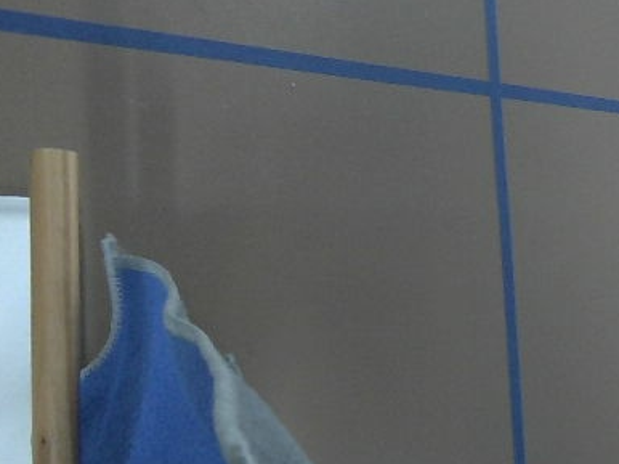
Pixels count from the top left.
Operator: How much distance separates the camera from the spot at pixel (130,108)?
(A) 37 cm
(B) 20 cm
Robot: (A)
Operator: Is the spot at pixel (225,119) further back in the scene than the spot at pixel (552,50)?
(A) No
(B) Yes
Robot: (A)
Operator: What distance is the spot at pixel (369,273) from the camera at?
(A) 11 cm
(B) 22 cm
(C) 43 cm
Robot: (C)
